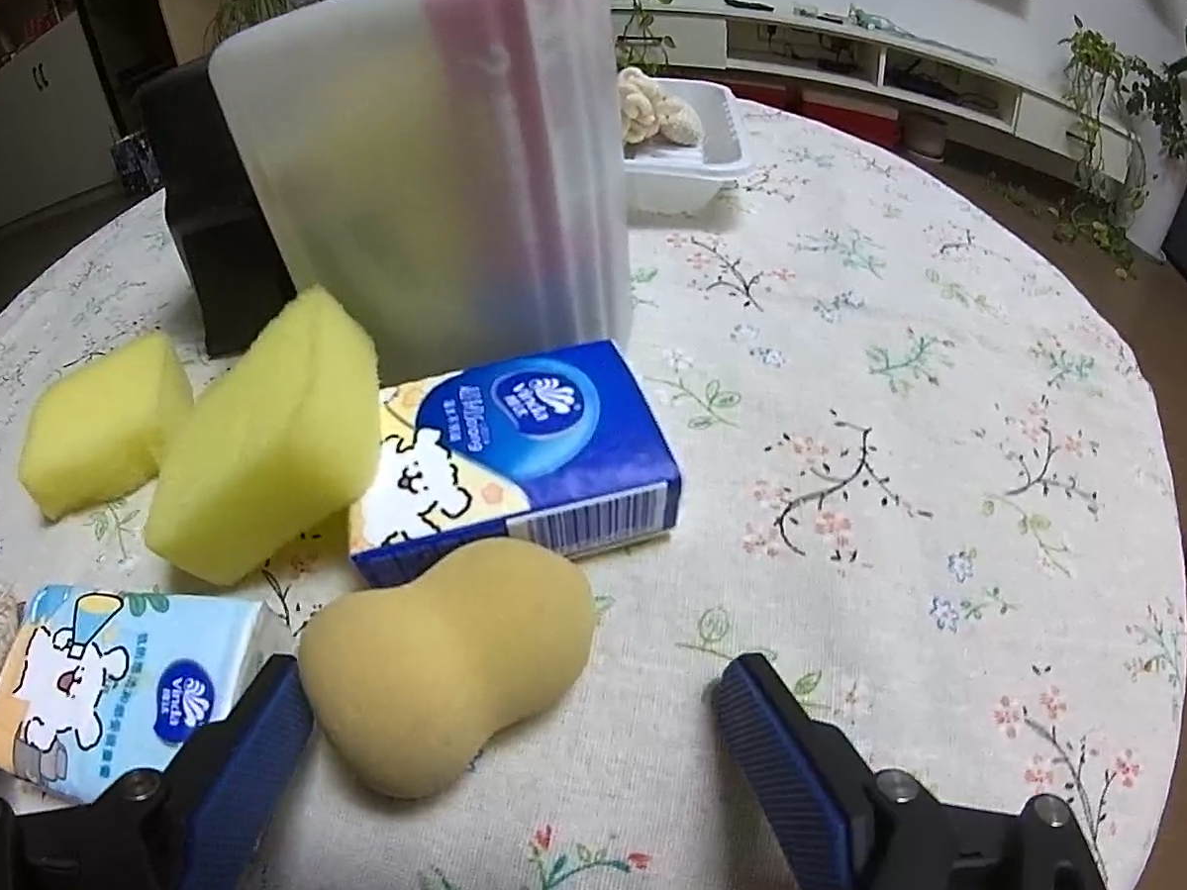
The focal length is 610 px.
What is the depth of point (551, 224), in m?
0.135
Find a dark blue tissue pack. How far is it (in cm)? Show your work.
Pixel: (522, 457)
Opposite edges: (362, 498), (661, 432)
Apparent size = √((661 − 362)² + (498 − 432)²) = 306 px
Real size ≈ 6.7 cm
Distance from the camera = focal length × real size / apparent size = 610 × 6.7 / 306 = 13.4 cm
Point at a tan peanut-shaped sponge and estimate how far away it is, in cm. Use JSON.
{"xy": [452, 665], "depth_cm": 9.5}
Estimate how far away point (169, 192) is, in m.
0.178
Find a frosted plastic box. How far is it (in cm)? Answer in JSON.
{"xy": [433, 170], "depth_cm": 12.6}
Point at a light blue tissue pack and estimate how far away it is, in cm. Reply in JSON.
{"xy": [116, 695], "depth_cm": 10.2}
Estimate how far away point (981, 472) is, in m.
0.143
